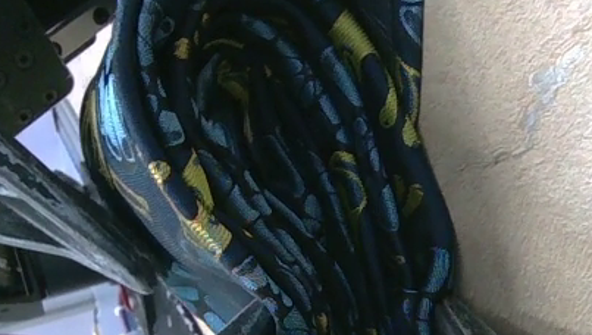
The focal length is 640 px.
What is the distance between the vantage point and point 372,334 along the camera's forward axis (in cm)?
13.6

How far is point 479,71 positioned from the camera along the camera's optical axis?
0.122 metres

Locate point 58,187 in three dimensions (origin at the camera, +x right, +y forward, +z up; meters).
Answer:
(-0.054, 0.153, -0.005)

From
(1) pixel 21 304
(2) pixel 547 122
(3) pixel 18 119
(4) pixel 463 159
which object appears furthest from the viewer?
(1) pixel 21 304

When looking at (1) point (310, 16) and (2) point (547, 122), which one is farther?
(1) point (310, 16)

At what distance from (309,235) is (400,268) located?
2.1 centimetres

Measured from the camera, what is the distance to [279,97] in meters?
0.145

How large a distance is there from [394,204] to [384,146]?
0.013 m

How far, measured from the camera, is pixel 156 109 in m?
0.125

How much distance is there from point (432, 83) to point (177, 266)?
72 millimetres

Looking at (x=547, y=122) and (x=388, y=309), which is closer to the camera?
(x=547, y=122)

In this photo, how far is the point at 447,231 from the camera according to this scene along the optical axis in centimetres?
13.6

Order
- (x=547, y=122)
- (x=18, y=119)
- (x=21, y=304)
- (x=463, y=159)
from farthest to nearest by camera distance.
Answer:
1. (x=21, y=304)
2. (x=18, y=119)
3. (x=463, y=159)
4. (x=547, y=122)

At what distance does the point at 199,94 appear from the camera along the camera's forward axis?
0.444 feet

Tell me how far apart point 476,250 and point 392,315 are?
23 mm

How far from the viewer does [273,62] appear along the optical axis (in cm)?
14.4

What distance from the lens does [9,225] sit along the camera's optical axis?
0.596 feet

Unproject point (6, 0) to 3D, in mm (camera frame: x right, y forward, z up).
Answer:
(-78, 189, 45)

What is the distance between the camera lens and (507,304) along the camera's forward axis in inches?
5.02

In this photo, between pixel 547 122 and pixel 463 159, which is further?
pixel 463 159

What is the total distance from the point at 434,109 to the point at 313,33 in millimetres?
31

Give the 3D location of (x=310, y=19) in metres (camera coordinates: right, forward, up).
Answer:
(0.004, 0.142, 0.031)
